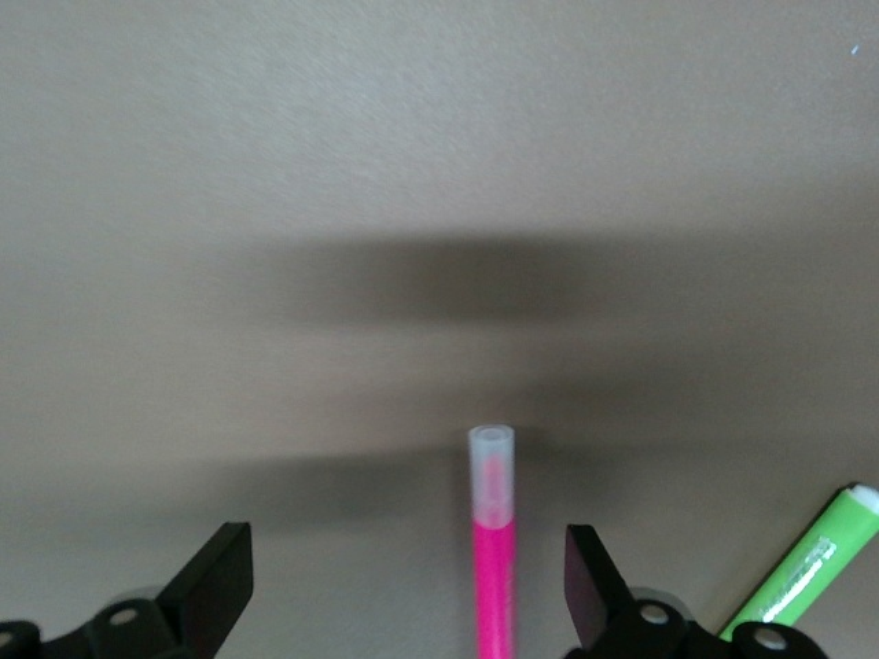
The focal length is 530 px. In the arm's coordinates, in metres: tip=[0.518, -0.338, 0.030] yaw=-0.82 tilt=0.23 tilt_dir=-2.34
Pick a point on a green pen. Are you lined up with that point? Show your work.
Green pen: at (846, 525)
Spot straight below the gripper: (414, 469)
Error right in the picture ≈ 0.162 m
Error up in the picture ≈ -0.021 m
Picture right, in the arm's axes = (cos(yaw), sin(yaw)) = (cos(-0.82), sin(-0.82)) = (0.682, -0.731)
Picture up, in the arm's axes = (-sin(yaw), cos(yaw)) = (0.731, 0.682)
Move = error right × picture right + error up × picture up = 0.162 × (0.682, -0.731) + (-0.021) × (0.731, 0.682) = (0.095, -0.133) m
Goal = tip + move = (0.518, -0.338) + (0.095, -0.133) = (0.613, -0.471) m
Distance to move = √(0.095² + (-0.133)²) = 0.163 m
Lined up (within 0.02 m)? 0.163 ≥ 0.02, so no
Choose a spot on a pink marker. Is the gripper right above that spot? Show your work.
Pink marker: at (489, 440)
Spot straight below the gripper: (414, 469)
Error right in the picture ≈ 0.028 m
Error up in the picture ≈ 0.014 m
Picture right, in the arm's axes = (cos(yaw), sin(yaw)) = (cos(-0.82), sin(-0.82)) = (0.682, -0.731)
Picture up, in the arm's axes = (-sin(yaw), cos(yaw)) = (0.731, 0.682)
Move = error right × picture right + error up × picture up = 0.028 × (0.682, -0.731) + 0.014 × (0.731, 0.682) = (0.029, -0.011) m
Goal = tip + move = (0.518, -0.338) + (0.029, -0.011) = (0.547, -0.349) m
Distance to move = √(0.029² + (-0.011)²) = 0.031 m
Lined up (within 0.02 m)? 0.031 ≥ 0.02, so no
